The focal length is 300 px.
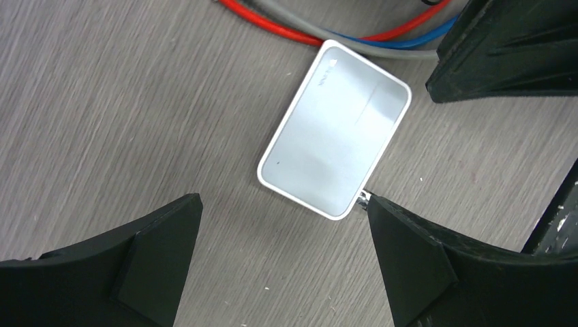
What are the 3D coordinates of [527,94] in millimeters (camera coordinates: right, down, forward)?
(108, -32, 132)

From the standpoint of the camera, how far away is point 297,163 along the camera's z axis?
7.57 inches

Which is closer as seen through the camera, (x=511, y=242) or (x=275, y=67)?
(x=275, y=67)

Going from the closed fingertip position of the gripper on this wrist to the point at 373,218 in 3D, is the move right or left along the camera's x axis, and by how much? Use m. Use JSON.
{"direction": "right", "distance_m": 0.044}

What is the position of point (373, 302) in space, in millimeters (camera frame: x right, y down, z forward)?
(68, 110, 234)

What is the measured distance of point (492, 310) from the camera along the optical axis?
0.199 feet

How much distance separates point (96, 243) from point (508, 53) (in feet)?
0.560

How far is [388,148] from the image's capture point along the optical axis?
0.220 m

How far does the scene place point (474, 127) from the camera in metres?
0.224

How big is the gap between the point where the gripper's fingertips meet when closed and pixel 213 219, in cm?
8.7

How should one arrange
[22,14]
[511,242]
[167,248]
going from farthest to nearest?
1. [511,242]
2. [22,14]
3. [167,248]

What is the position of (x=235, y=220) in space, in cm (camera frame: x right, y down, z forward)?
(-3.9, 4.1, 21.7)

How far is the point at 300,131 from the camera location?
19.0 centimetres

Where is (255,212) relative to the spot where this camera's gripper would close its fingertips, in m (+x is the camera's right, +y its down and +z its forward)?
(-0.021, 0.017, 0.068)

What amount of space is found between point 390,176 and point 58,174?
23.8 centimetres

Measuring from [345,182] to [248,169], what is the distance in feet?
0.227

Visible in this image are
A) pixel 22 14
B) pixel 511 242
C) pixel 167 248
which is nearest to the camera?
pixel 167 248

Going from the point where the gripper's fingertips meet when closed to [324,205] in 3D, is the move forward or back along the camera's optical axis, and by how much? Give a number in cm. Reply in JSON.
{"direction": "forward", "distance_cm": 4.8}

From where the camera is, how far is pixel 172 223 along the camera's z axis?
0.368 feet

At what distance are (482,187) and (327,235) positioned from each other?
5.05 inches

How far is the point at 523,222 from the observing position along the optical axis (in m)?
0.236

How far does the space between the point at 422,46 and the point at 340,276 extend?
0.183 metres

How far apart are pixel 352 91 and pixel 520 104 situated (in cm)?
14.2

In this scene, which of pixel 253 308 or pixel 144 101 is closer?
pixel 144 101

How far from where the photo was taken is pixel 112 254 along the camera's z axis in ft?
0.249

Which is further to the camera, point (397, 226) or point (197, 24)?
point (197, 24)

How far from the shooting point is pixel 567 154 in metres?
0.232
